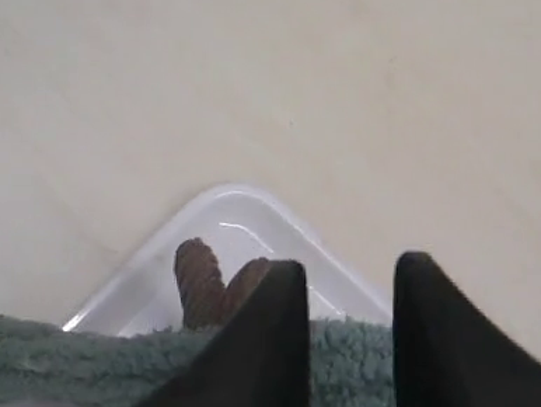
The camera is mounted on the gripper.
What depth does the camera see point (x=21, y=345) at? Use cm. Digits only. 24.5
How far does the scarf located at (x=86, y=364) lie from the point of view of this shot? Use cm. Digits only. 21.6
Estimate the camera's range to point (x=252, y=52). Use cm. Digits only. 37.9
